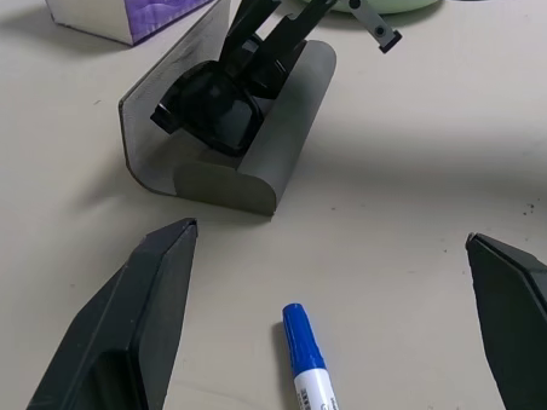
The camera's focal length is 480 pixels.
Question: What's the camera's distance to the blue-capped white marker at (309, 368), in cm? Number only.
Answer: 18.7

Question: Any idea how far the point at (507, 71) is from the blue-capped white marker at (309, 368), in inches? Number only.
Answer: 12.1

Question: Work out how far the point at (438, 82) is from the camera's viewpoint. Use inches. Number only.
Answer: 14.3

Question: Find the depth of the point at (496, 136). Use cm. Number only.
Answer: 31.7

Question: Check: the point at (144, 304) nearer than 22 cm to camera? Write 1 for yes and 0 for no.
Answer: 1

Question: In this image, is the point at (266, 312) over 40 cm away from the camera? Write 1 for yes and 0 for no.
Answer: 0

